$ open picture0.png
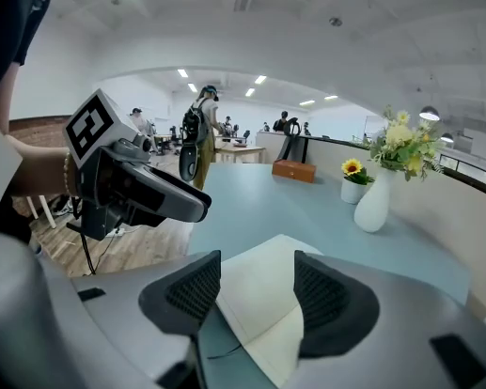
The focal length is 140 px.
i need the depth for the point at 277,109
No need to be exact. The depth is 16 ft.
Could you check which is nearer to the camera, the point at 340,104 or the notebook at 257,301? Pretty sure it's the notebook at 257,301.
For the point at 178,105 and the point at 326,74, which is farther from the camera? The farther one is the point at 178,105.
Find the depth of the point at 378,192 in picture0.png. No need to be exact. About 1 ft from the camera.
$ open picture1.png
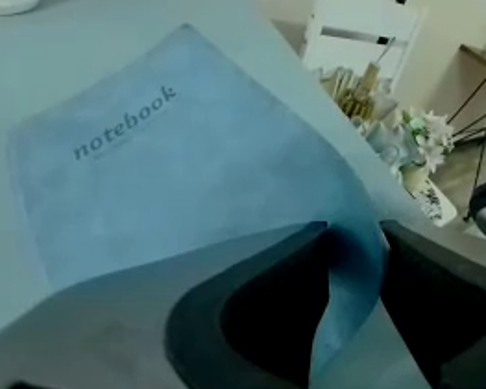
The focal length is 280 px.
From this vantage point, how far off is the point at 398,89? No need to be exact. Estimated at 3 ft.
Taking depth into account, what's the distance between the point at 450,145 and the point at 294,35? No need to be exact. 2 ft or so.
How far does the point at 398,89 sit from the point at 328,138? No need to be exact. Roughly 3 ft.
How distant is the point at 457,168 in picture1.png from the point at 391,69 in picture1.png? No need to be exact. ~4 ft
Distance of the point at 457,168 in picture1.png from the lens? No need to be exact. Roughly 5 ft.
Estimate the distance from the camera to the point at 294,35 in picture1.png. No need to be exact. The point at 294,35 in picture1.png sits about 2 ft away.
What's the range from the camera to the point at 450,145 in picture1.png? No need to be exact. About 2 ft from the camera.
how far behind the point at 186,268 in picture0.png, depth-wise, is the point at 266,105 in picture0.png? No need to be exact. I'd say 15 ft.
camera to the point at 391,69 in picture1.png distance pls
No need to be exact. 2 ft.
